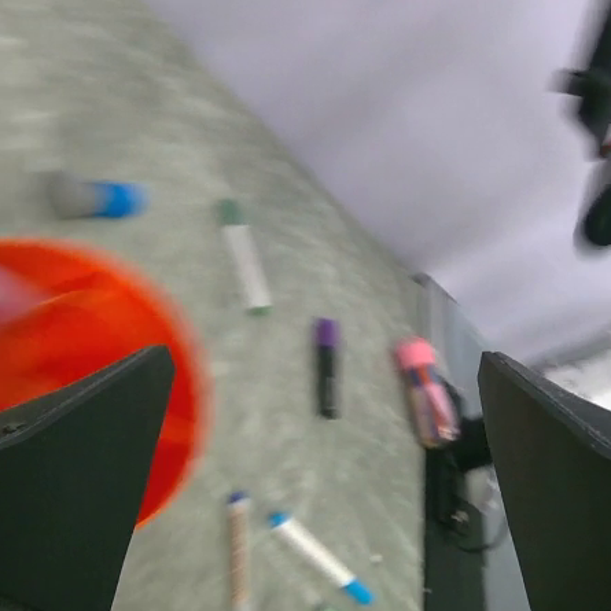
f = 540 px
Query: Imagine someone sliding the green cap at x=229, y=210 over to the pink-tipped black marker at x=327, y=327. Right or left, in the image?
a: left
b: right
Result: b
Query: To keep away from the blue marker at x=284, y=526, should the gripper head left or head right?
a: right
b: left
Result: a
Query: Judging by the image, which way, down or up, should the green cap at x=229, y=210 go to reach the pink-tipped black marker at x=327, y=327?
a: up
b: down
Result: b
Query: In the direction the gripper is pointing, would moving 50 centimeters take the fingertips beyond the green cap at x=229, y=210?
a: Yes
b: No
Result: a
